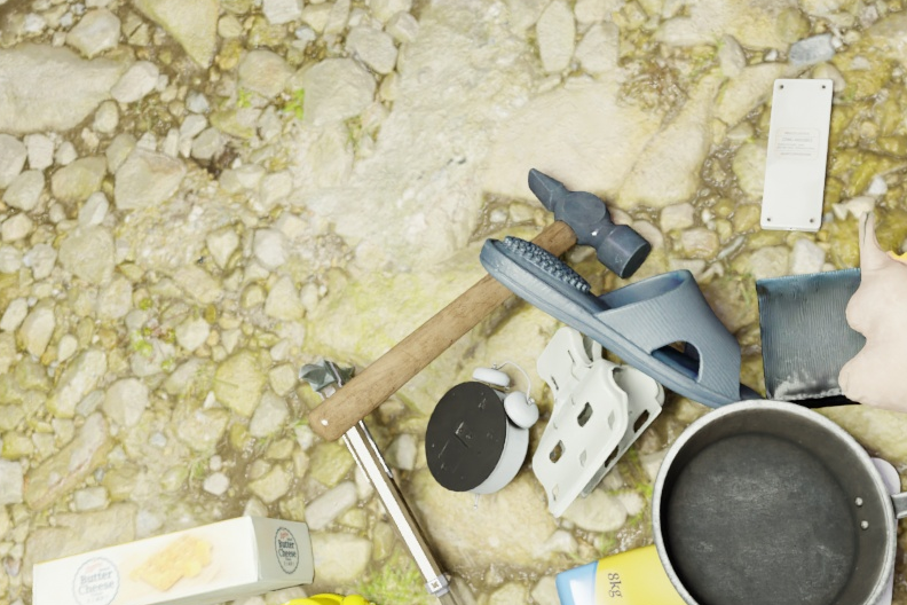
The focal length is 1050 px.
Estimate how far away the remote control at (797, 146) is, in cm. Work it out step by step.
Edge pixels: (803, 78), (789, 231)
Physical size across the line of sight ~ 13.3 cm
Size in the image = sqrt((803 - 789)**2 + (231 - 78)**2) = 154 px
Distance from the camera = focal length * physical size / size in the image = 1050 * 13.3 / 154 = 90.7 cm
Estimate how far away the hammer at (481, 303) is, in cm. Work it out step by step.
Edge pixels: (561, 182), (326, 439)
Physical size across the line of sight ~ 28.7 cm
Size in the image = sqrt((561 - 326)**2 + (439 - 182)**2) = 348 px
Distance from the camera = focal length * physical size / size in the image = 1050 * 28.7 / 348 = 86.6 cm
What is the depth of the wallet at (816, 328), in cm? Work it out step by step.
Edge pixels: (811, 273), (811, 407)
Physical size across the line of sight ~ 11.1 cm
Size in the image = 407 - 273 = 134 px
Distance from the camera = focal length * physical size / size in the image = 1050 * 11.1 / 134 = 87.0 cm
